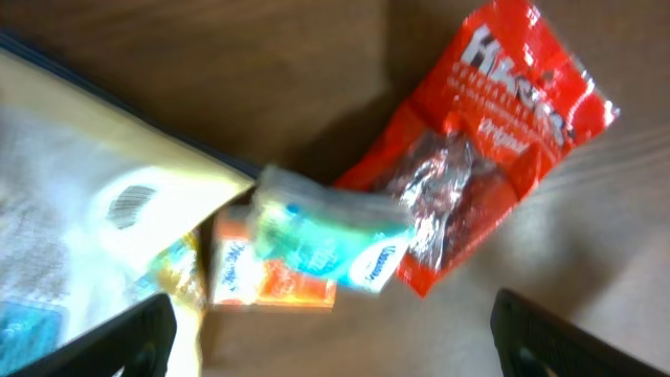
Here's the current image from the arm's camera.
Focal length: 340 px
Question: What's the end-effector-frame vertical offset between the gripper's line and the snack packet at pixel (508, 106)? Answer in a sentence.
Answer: In the gripper's frame, the snack packet at pixel (508, 106)'s up/down displacement from the approach line is 0.033 m up.

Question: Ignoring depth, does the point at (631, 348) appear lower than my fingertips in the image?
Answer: Yes.

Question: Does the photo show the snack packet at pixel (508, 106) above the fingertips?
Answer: Yes.

